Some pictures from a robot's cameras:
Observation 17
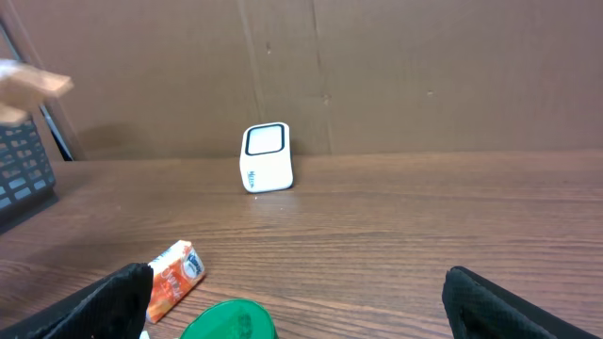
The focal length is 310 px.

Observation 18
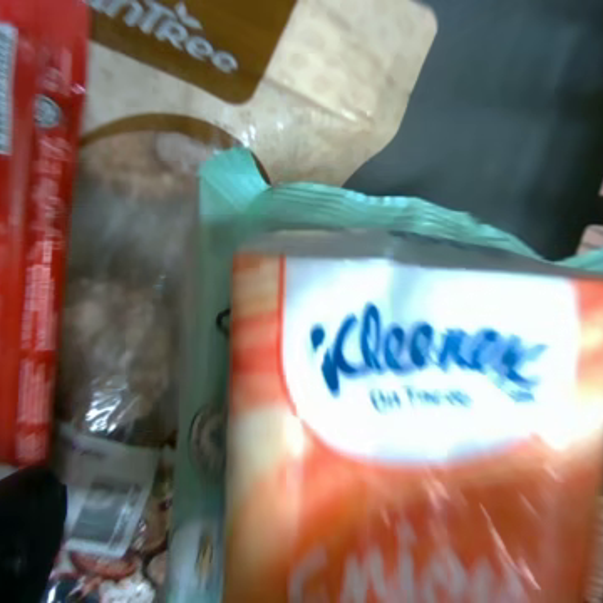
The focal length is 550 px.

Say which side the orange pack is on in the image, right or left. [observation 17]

Left.

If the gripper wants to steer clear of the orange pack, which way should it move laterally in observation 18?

Left.

